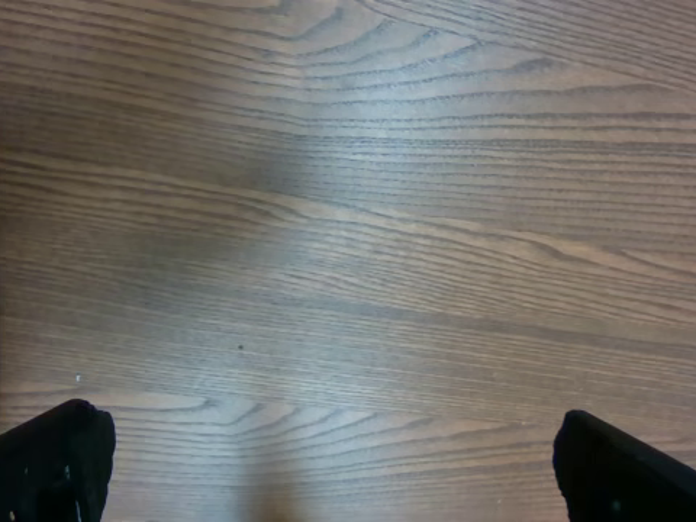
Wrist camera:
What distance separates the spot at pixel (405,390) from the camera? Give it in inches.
about 14.9 in
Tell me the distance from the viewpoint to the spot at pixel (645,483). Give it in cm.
about 7.2 cm
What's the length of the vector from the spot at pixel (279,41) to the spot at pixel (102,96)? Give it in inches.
about 4.5 in
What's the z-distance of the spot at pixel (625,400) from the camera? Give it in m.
about 0.418 m
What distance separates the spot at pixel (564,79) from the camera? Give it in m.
about 0.326 m
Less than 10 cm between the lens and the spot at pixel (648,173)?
no
